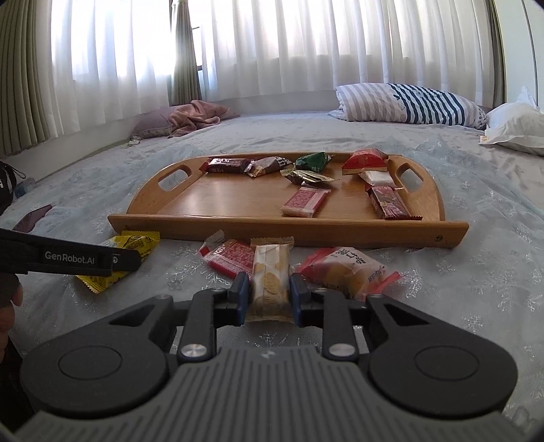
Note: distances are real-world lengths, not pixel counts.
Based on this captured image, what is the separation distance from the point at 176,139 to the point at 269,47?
3.573ft

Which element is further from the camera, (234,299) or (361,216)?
(361,216)

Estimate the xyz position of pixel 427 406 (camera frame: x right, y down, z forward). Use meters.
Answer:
(0.032, 0.038, 0.032)

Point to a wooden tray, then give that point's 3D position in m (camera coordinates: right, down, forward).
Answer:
[289, 230], at (0.017, 0.011, 0.213)

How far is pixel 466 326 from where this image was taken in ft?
0.368

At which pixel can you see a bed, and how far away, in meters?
[476,272], 0.152 meters

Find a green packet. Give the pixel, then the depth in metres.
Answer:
[311,160], 0.371 metres

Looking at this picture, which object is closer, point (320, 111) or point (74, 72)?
point (74, 72)

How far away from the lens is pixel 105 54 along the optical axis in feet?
3.000

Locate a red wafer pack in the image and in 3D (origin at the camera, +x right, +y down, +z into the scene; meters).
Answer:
[230,260], at (-0.031, 0.034, 0.195)

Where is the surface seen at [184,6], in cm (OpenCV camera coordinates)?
(-62.7, -154.7, 130.4)

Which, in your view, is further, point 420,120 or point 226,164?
point 420,120

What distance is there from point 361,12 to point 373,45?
0.259m

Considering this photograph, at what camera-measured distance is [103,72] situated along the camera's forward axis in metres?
0.941

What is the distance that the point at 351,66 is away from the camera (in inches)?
55.58

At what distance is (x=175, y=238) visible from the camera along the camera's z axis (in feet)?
0.807

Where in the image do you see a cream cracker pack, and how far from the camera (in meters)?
(270, 275), 0.132 meters

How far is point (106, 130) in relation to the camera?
3.663 ft

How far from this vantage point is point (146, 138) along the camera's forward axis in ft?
4.139

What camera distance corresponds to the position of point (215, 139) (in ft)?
2.718

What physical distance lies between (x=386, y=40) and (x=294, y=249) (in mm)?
1724

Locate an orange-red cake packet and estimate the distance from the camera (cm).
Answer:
(343, 270), 15.7 cm

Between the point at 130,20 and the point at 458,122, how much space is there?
1.949 m
